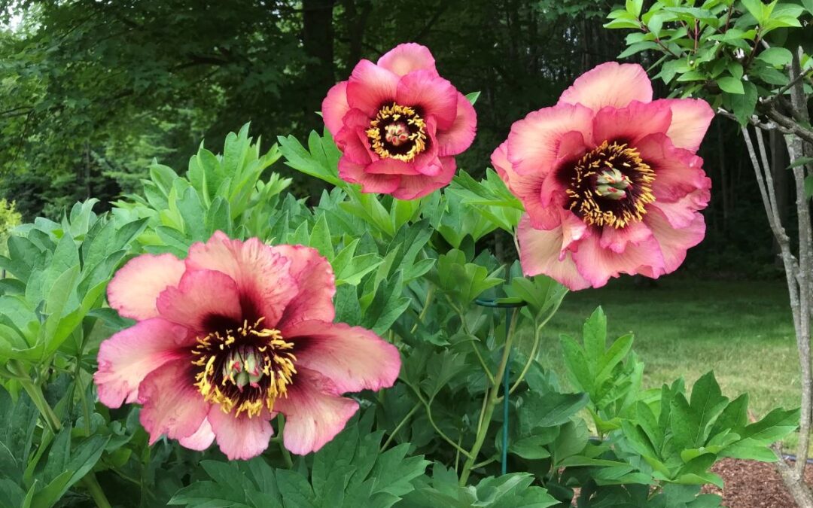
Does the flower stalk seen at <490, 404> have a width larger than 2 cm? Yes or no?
no
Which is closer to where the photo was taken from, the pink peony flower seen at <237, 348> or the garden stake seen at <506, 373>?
the pink peony flower
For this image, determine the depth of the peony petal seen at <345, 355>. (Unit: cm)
61.8 cm
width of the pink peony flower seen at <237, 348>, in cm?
16.2 cm
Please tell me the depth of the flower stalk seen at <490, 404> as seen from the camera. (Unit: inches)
30.4 in
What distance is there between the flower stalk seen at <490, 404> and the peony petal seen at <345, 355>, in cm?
18.7 cm
